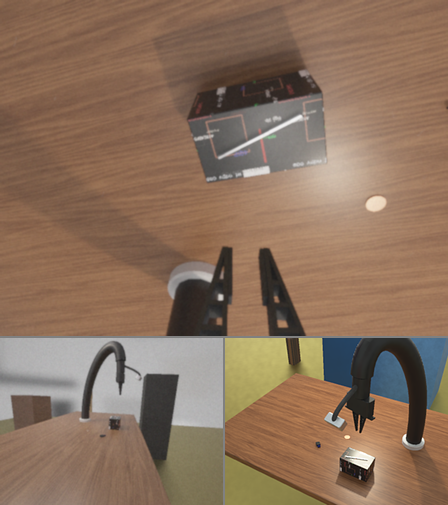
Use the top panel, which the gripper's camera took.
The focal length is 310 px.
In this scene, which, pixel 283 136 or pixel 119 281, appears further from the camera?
pixel 119 281

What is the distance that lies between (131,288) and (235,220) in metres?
0.224

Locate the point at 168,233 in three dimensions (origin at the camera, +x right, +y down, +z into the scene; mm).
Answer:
(-77, 92, 424)

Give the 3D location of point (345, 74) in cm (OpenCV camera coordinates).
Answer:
(11.9, -9.1, 29.8)

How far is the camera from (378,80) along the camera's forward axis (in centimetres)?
29.9

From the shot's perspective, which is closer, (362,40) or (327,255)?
(362,40)

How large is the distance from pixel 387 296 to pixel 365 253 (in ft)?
0.343

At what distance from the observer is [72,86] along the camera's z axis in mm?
319

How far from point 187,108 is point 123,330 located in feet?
1.494

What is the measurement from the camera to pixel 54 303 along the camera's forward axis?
52.5cm

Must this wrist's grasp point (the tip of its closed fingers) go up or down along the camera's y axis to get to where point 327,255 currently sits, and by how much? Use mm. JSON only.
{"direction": "down", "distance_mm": 86}

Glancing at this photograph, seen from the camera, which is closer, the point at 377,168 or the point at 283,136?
the point at 283,136

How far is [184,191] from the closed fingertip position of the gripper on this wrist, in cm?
25.8

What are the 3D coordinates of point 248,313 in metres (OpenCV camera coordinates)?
(0.040, 0.244, 0.512)

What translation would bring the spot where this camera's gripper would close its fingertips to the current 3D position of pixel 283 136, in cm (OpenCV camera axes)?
(4.1, -6.3, 12.9)

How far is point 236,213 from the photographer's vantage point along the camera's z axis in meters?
0.398

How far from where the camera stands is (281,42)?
0.285 m

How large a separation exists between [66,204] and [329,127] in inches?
13.50

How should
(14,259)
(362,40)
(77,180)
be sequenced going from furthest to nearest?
(14,259)
(77,180)
(362,40)

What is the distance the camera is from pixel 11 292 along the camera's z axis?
1.693ft

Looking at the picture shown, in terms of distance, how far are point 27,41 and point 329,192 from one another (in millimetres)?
362

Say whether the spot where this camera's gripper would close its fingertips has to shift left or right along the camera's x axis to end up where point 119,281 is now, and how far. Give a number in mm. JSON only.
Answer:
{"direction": "left", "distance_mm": 175}

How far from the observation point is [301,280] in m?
0.461

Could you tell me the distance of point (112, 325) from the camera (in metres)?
0.552

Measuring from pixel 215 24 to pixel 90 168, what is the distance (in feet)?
0.733

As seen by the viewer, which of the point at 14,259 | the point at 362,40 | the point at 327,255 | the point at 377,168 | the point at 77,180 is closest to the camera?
the point at 362,40

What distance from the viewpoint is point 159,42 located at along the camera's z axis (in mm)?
291
